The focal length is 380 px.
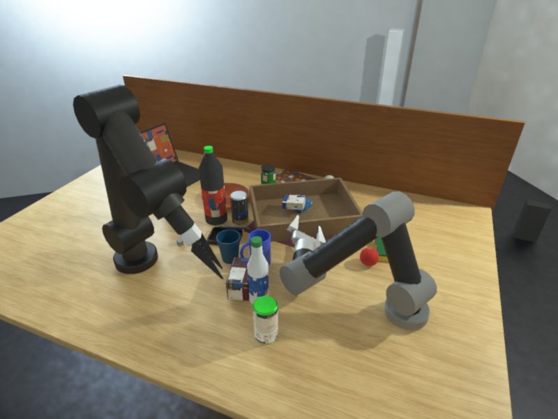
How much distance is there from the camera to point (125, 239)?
1.191 meters

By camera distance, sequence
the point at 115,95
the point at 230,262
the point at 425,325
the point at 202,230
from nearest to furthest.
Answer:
1. the point at 115,95
2. the point at 425,325
3. the point at 230,262
4. the point at 202,230

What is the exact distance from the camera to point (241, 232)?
143.3 cm

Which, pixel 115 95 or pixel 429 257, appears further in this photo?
pixel 429 257

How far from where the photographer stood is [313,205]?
160.9cm

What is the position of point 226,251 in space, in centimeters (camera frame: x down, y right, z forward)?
(13.8, -17.5, 126.9)

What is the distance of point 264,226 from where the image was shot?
4.486 ft

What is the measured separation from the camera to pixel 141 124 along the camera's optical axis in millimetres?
2090

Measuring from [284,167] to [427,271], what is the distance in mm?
873

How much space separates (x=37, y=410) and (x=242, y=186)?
4.684 ft

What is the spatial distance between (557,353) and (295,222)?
5.788 ft

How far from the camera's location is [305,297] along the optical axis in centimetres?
117.9

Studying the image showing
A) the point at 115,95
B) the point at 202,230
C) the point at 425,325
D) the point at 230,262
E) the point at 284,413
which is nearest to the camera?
the point at 284,413

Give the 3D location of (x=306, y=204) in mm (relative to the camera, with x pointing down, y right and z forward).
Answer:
(-22, 113, 1569)

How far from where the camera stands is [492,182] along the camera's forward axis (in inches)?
60.60

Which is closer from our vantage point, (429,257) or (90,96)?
(90,96)

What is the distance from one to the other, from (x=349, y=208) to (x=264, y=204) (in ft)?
1.163

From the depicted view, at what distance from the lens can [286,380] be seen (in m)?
0.950

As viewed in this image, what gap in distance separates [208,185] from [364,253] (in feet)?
1.983

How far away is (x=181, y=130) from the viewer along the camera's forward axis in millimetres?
2007

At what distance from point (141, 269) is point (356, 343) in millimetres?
723

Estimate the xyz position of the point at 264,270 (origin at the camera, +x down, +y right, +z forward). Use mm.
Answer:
(173, -41, 1083)

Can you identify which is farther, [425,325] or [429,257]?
[429,257]
